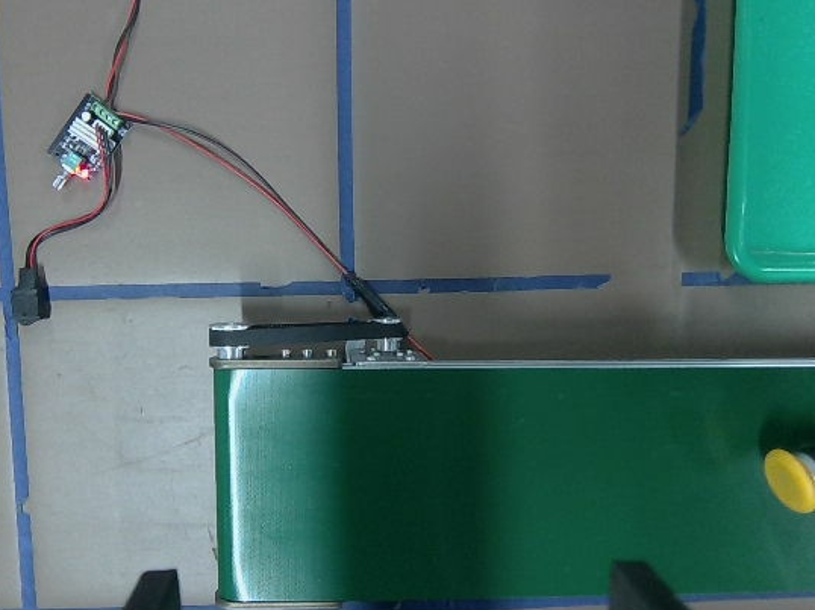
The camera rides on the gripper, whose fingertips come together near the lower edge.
Is 0.8 m more than the distance from the fingertips to the yellow button?
A: Yes
B: No
A: Yes
